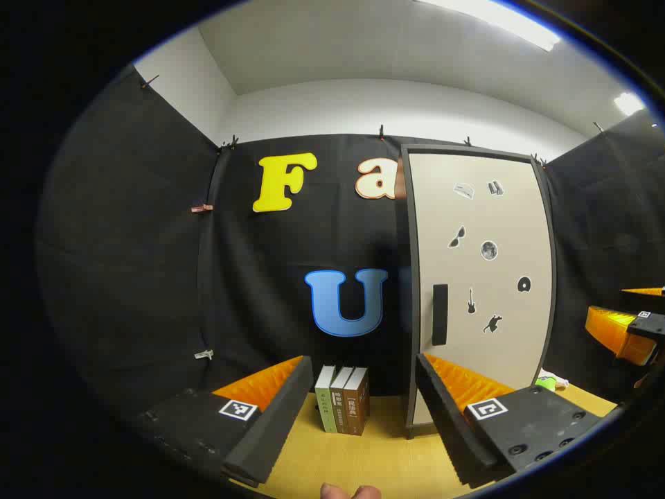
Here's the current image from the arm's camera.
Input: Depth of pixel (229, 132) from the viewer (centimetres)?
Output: 98.8 cm
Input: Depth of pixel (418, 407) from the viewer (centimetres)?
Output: 37.1 cm
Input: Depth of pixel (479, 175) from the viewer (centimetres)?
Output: 39.5 cm
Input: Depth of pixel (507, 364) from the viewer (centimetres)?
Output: 32.8 cm
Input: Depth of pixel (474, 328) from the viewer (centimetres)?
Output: 36.0 cm
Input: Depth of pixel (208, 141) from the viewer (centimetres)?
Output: 81.4 cm
